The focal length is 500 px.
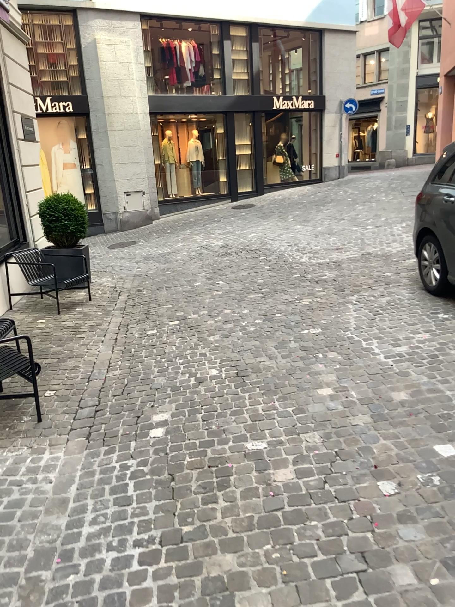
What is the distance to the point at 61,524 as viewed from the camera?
2.30 meters

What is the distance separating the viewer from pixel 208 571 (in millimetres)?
1924

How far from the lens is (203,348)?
4.37 meters

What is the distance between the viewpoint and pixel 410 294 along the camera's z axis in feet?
16.3

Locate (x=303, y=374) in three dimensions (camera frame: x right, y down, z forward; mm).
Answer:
(546, 552, 3576)

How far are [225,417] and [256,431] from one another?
0.28 metres

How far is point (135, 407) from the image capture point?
3.40 meters

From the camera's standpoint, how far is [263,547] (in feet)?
6.59

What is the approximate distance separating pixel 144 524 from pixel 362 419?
1.34 m

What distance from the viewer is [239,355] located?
4094 mm

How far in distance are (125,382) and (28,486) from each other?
1309 millimetres

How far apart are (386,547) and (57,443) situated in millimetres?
1966

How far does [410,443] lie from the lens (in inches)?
101

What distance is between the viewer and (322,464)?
2504 millimetres

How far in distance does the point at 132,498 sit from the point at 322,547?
95 centimetres

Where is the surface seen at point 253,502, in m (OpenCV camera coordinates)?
(0.12, 0.93, 2.28)

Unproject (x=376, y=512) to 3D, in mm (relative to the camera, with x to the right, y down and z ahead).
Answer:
(636, 911, 2131)

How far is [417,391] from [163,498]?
1.68m
